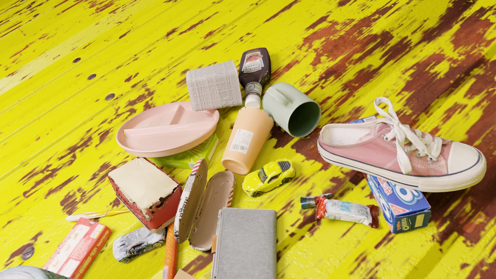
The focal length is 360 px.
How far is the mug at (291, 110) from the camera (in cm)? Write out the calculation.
Opposite edges: (266, 90), (315, 127)
True size ≈ 12.5 cm
Size in pixels = √((315 − 266)² + (127 − 90)²) = 61 px
Depth = focal length × true size ÷ size in pixels = 360 × 12.5 ÷ 61 = 73.8 cm
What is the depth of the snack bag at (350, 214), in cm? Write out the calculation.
Opposite edges: (316, 207), (378, 217)
True size ≈ 10.1 cm
Size in pixels = √((378 − 316)² + (217 − 207)²) = 63 px
Depth = focal length × true size ÷ size in pixels = 360 × 10.1 ÷ 63 = 57.7 cm
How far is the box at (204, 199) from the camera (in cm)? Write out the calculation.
Opposite edges: (227, 170), (194, 249)
True size ≈ 15.4 cm
Size in pixels = √((227 − 194)² + (249 − 170)²) = 86 px
Depth = focal length × true size ÷ size in pixels = 360 × 15.4 ÷ 86 = 64.5 cm
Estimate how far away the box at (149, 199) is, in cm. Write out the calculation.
Opposite edges: (120, 166), (173, 221)
True size ≈ 14.7 cm
Size in pixels = √((173 − 120)² + (221 − 166)²) = 76 px
Depth = focal length × true size ÷ size in pixels = 360 × 14.7 ÷ 76 = 69.6 cm
